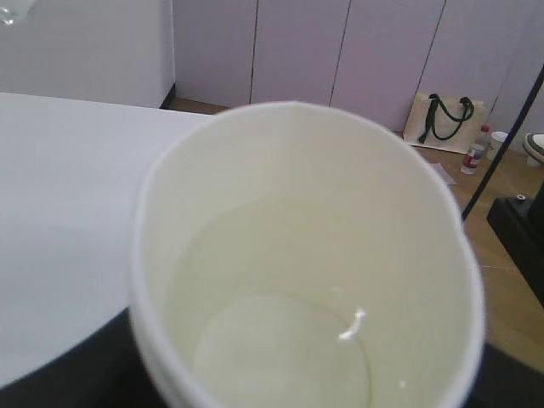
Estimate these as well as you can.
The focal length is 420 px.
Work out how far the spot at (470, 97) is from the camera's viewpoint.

6.8 feet

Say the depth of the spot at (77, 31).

3.4 feet

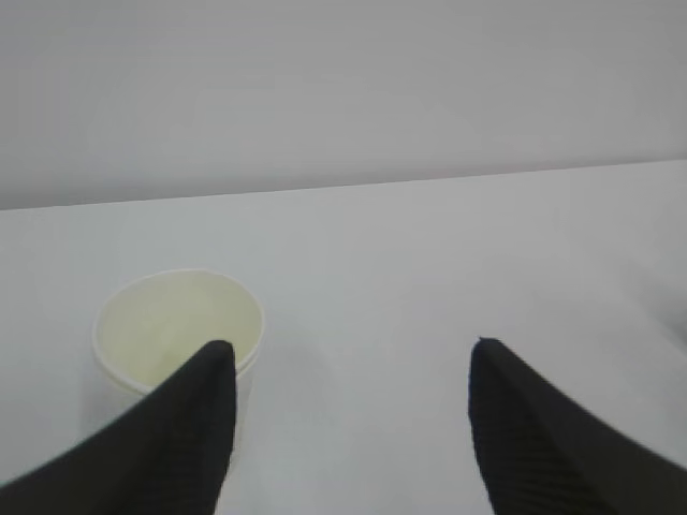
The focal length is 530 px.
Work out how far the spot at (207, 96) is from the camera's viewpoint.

1.5 feet

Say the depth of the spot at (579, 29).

1.8 feet

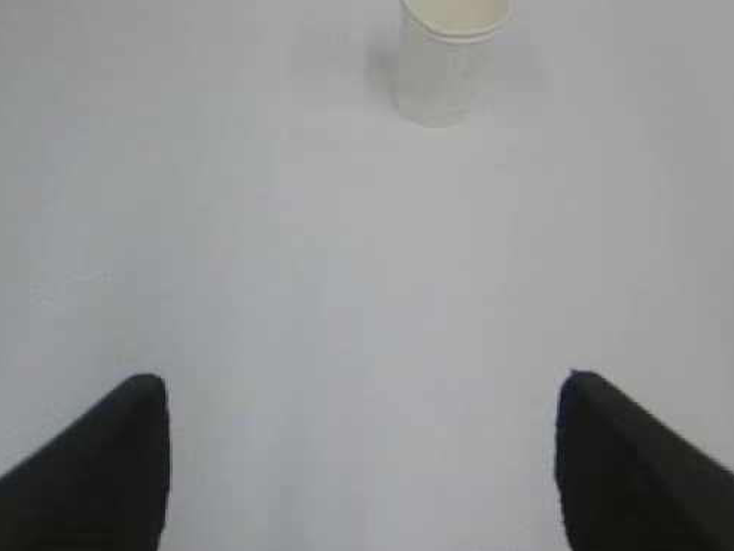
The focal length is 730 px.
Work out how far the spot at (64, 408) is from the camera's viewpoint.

1.2 feet

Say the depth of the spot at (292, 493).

1.1 feet

